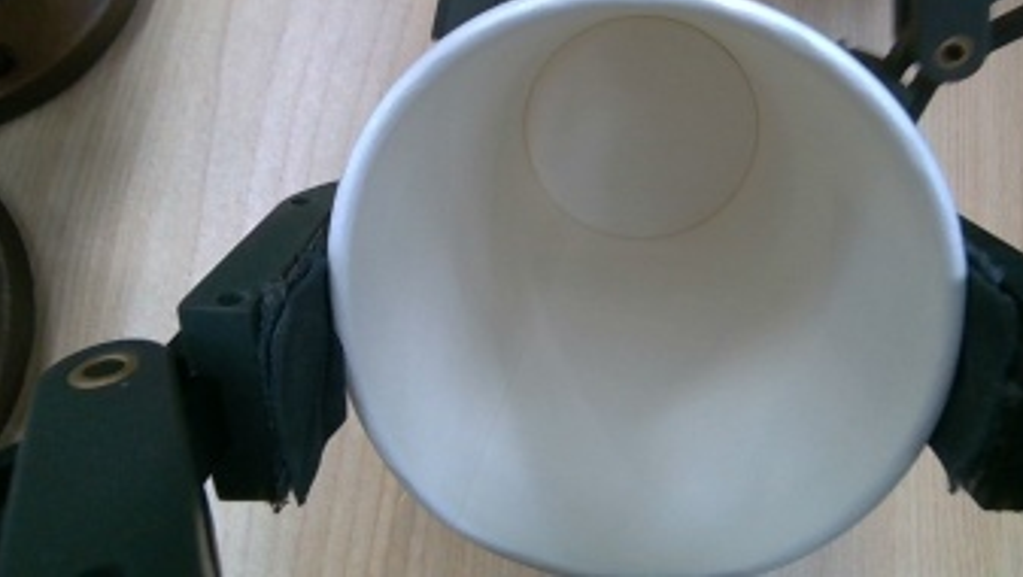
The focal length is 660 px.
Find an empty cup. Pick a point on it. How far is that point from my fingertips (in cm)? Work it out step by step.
Where the fingertips would meet: at (593, 224), depth ≈ 11.2 cm
Empty cup: at (642, 305), depth ≈ 11.9 cm
Forward = object depth - fingertip depth = 11.9 - 11.2 = 0.7 cm
Right of the fingertips ≈ 1.0 cm
Down from the fingertips ≈ 1.5 cm
Straight-line distance = sqrt(forward^2 + right^2 + down^2) = sqrt(0.7^2 + 1.0^2 + 1.5^2) = 1.9 cm
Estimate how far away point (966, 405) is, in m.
0.069
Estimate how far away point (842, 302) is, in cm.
8.5
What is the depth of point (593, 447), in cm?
9.1
